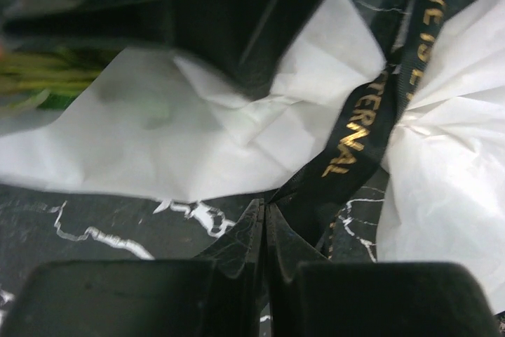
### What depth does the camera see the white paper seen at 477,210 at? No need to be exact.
139 millimetres

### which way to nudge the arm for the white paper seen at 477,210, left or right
Right

